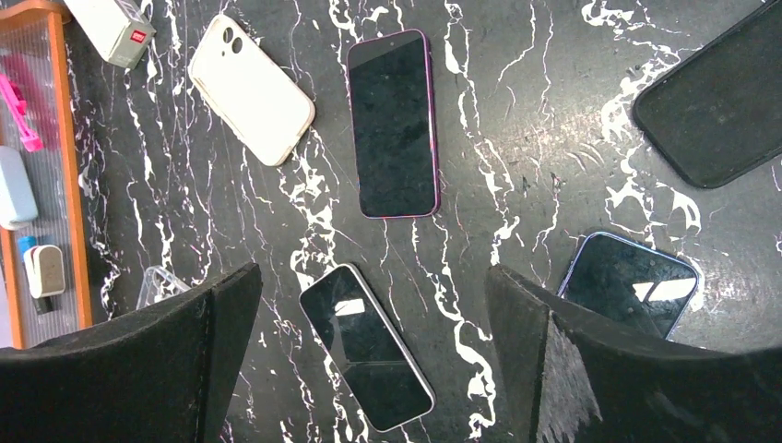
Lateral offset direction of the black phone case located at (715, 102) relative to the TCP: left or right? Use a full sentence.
With respect to the fingers, the black phone case located at (715, 102) is located on the right.
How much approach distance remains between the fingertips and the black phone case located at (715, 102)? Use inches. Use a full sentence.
The approach-axis offset between the TCP and the black phone case located at (715, 102) is 5.0 inches.
